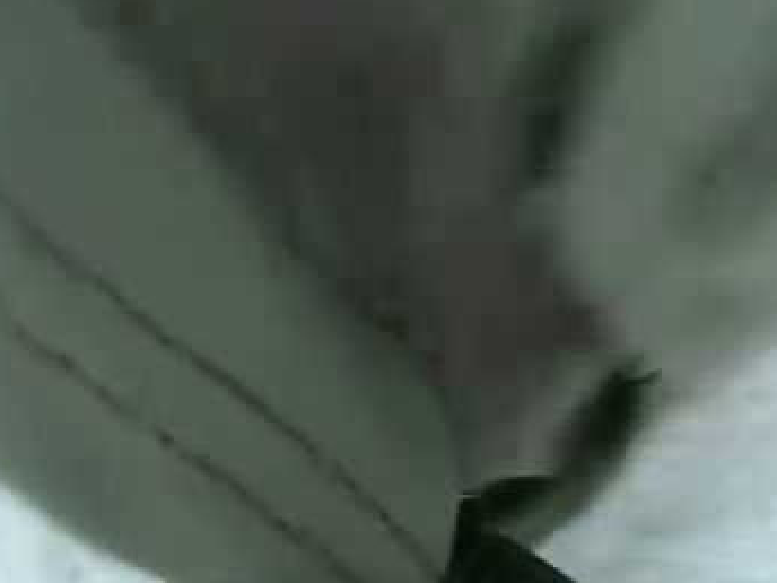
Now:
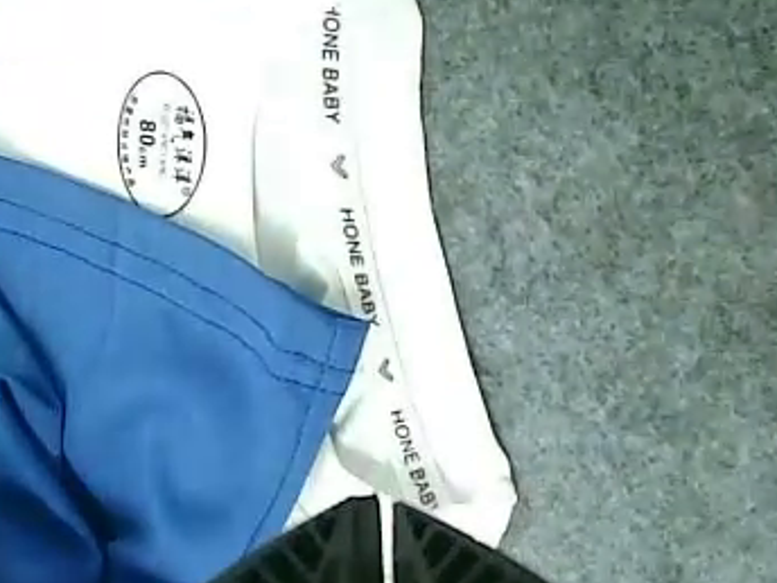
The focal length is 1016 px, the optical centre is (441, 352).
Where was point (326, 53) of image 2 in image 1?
out of view
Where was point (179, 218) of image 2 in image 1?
out of view
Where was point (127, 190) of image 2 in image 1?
out of view
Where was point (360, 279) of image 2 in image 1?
out of view
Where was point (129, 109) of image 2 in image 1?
out of view
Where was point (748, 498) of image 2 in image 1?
out of view
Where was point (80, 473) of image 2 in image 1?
out of view
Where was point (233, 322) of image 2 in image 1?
out of view
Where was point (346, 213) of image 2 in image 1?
out of view
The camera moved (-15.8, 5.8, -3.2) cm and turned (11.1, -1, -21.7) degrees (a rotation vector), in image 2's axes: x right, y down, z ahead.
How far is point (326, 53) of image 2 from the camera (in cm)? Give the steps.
In image 1: out of view, so can't triangulate
Estimated depth ≈ 22.8 cm
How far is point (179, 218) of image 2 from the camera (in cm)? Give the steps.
In image 1: out of view, so can't triangulate
Estimated depth ≈ 23.8 cm
